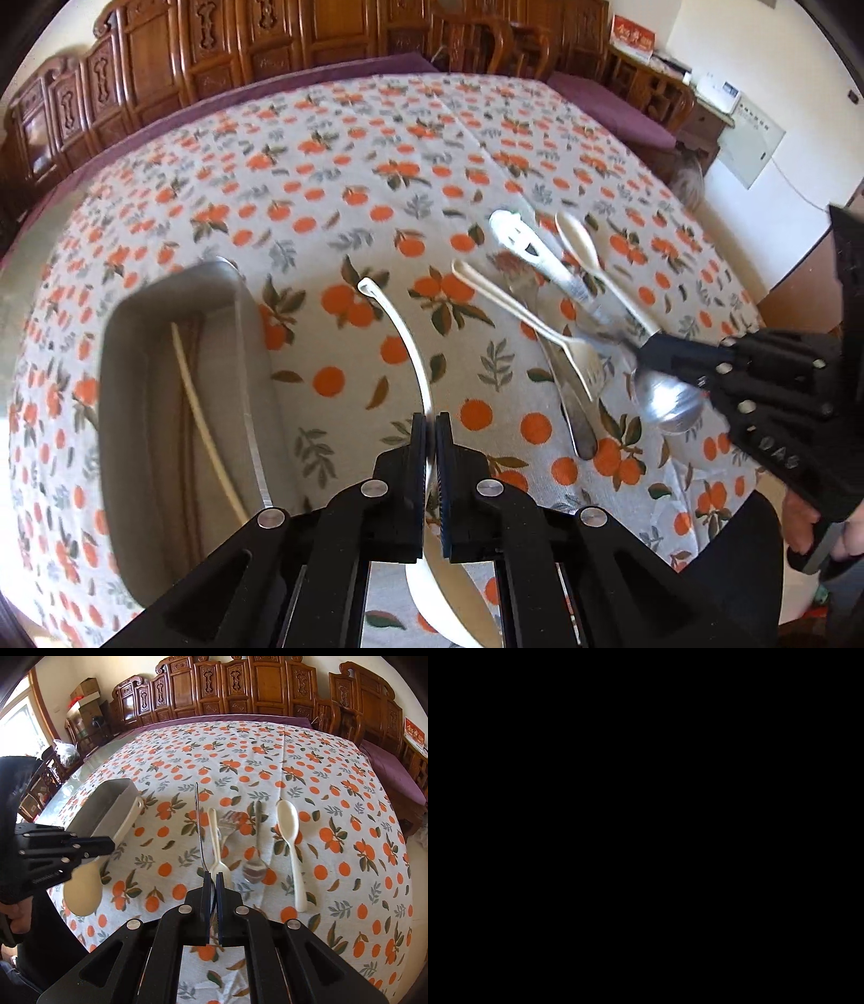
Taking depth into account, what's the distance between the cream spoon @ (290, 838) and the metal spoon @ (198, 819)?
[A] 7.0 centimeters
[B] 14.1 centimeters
[B] 14.1 centimeters
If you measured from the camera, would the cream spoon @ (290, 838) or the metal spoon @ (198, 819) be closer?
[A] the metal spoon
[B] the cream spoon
[B] the cream spoon
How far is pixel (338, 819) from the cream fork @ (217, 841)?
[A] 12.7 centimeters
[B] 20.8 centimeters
[B] 20.8 centimeters
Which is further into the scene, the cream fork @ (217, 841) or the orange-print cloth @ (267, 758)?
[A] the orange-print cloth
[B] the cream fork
[A] the orange-print cloth
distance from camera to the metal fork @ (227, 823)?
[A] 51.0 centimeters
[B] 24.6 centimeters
[B] 24.6 centimeters
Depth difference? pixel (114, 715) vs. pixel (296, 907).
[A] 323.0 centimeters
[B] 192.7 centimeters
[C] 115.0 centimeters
[C] 115.0 centimeters
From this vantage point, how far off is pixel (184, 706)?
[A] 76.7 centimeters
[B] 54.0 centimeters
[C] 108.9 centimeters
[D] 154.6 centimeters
[C] 108.9 centimeters
